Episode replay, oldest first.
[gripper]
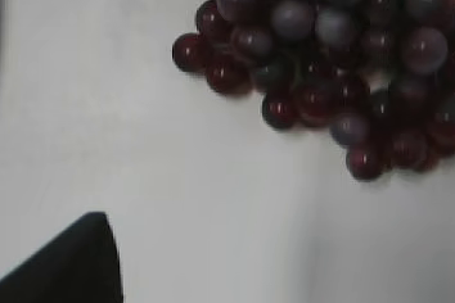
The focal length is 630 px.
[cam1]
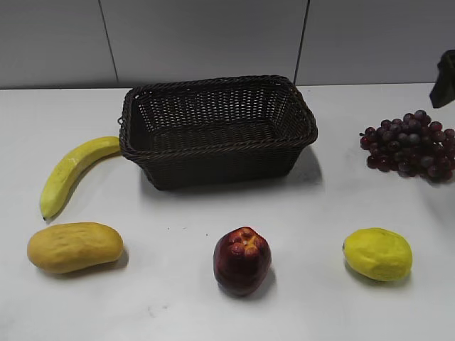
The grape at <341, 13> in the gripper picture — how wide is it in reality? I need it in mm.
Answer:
16
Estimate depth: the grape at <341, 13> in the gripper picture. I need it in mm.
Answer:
239
